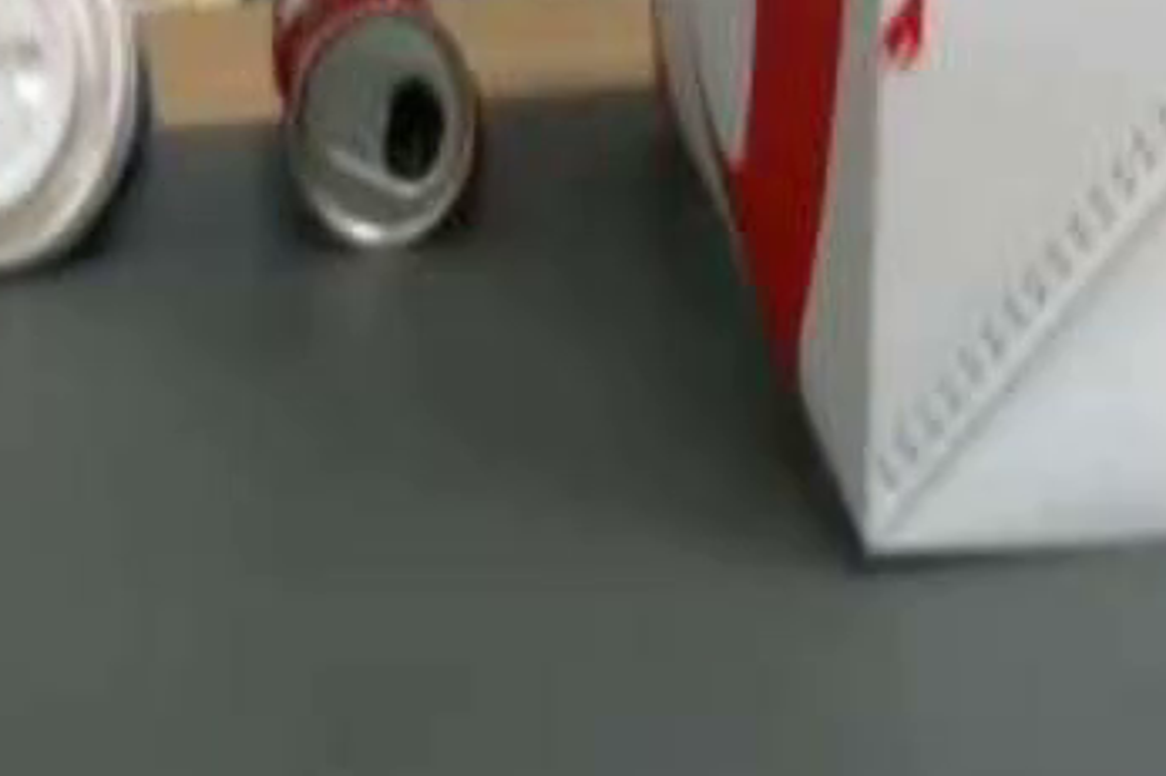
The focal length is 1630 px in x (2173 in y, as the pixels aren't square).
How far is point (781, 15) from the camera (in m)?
0.310
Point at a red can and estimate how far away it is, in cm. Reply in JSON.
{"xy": [371, 72], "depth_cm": 45.8}
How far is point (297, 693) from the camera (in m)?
0.267
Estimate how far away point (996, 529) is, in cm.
27.8
